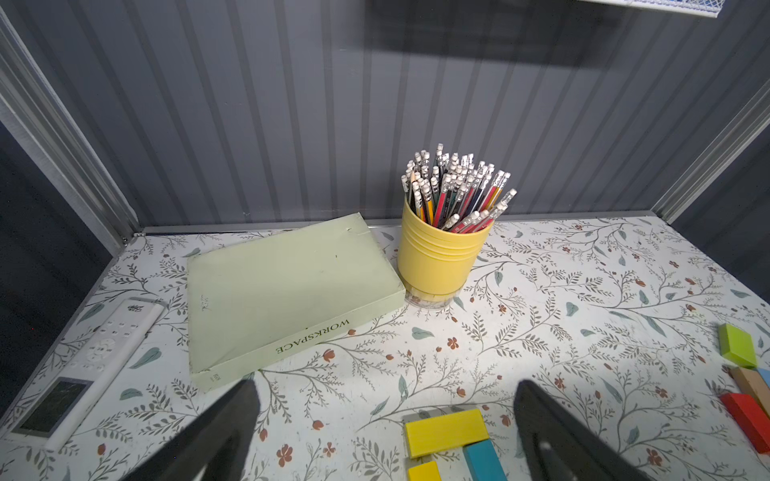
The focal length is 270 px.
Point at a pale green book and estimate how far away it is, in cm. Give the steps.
Position in the image: (282, 291)
Opposite edges: (257, 239), (304, 348)
Size in the image = sqrt((304 - 257)^2 + (348 - 239)^2) = 119 px
Actual size: about 17.6 cm
Depth = focal length * actual size / size in the image = 270 * 17.6 / 119 = 39.9 cm
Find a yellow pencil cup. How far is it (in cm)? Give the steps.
Position in the image: (437, 254)
Opposite edges: (398, 249), (470, 270)
Size in the image = sqrt((470 - 398)^2 + (270 - 249)^2) = 75 px
Actual size: about 9.9 cm
Depth = focal length * actual size / size in the image = 270 * 9.9 / 75 = 35.6 cm
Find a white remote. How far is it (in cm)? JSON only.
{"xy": [86, 388], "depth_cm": 29.2}
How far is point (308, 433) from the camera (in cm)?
29.6
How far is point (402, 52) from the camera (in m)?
0.392
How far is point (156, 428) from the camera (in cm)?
28.8
